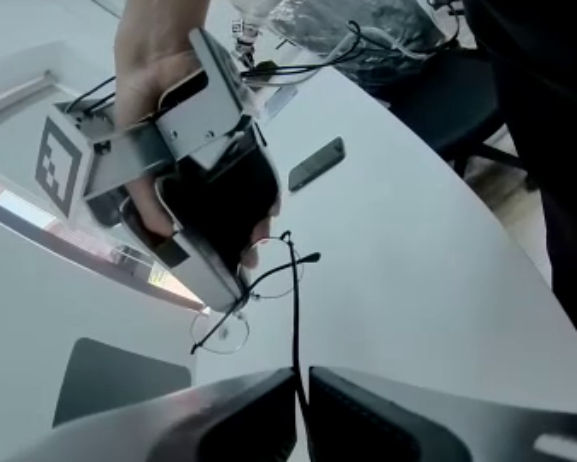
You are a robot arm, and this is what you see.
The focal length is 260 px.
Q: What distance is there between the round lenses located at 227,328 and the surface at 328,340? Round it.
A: 26 cm
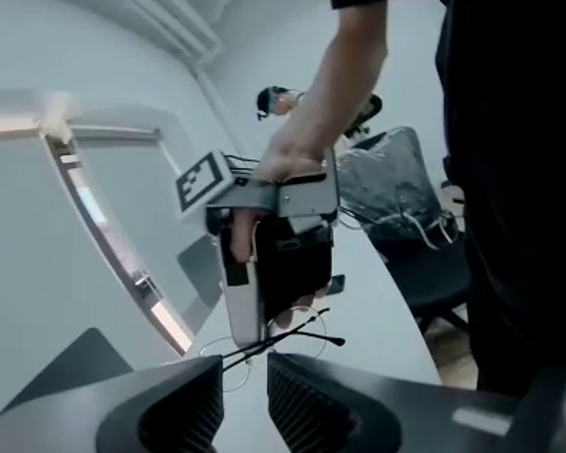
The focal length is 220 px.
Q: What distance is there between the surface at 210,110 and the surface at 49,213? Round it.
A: 200 cm
